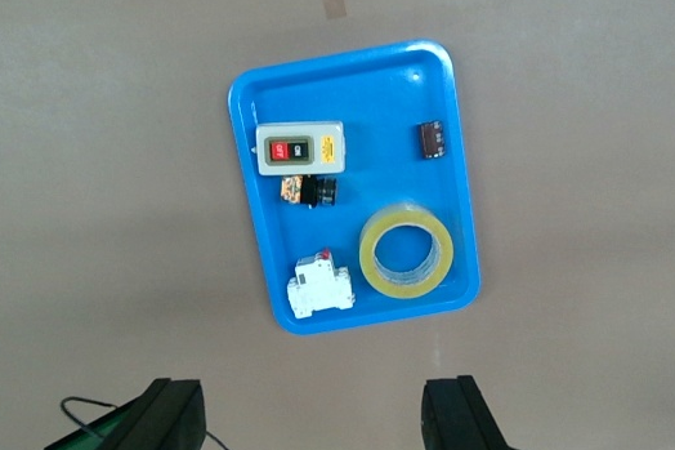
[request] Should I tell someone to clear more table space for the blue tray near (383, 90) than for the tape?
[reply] yes
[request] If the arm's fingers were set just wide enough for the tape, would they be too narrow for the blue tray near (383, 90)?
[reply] yes
